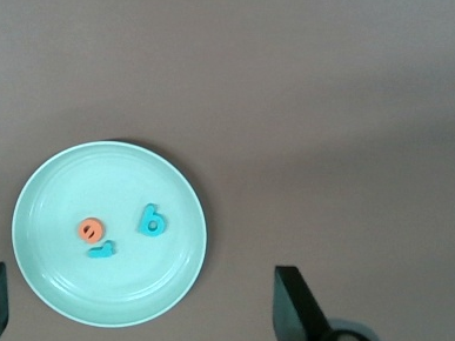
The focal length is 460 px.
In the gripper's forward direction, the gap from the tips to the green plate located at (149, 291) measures 30.8cm.
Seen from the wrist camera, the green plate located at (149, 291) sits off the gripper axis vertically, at 17.2cm down.
